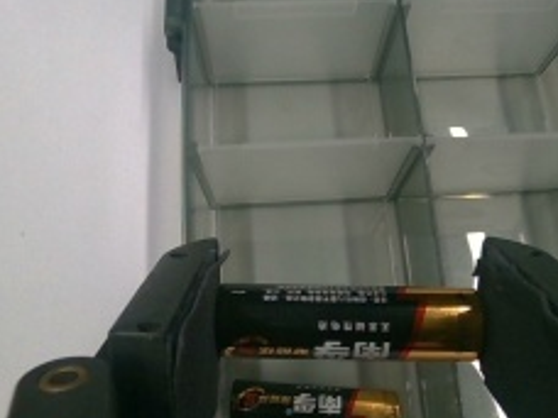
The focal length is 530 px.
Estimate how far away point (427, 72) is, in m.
0.20
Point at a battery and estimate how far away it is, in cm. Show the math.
Position in the image: (280, 321)
Opposite edges: (348, 359), (349, 288)
Apparent size = √((349 − 348)² + (359 − 288)²) = 71 px
Real size ≈ 1.1 cm
Depth = focal length × real size / apparent size = 530 × 1.1 / 71 = 8.2 cm
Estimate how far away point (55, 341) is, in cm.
16.8
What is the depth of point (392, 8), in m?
0.16
